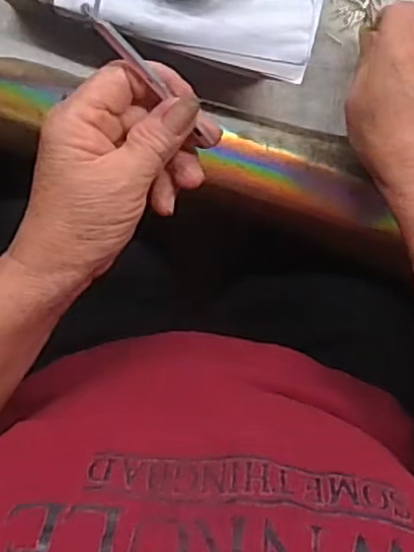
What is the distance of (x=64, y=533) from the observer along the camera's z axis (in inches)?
10.37

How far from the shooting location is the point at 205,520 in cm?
27.3

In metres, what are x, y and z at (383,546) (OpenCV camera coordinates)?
(0.064, 0.096, 0.266)

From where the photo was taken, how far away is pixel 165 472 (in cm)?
29.5

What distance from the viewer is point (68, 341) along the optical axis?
53.3 centimetres

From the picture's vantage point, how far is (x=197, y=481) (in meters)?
0.291

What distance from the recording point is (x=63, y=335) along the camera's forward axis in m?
0.531

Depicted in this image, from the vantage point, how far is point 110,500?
0.278 m

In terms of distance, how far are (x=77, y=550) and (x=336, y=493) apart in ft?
0.328

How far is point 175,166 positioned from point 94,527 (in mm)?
163

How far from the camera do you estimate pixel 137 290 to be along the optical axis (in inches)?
20.88

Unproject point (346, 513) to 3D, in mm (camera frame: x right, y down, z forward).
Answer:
(53, 88, 278)

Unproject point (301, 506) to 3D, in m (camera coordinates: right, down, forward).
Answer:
(0.036, 0.086, 0.279)

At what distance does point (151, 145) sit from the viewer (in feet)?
1.041
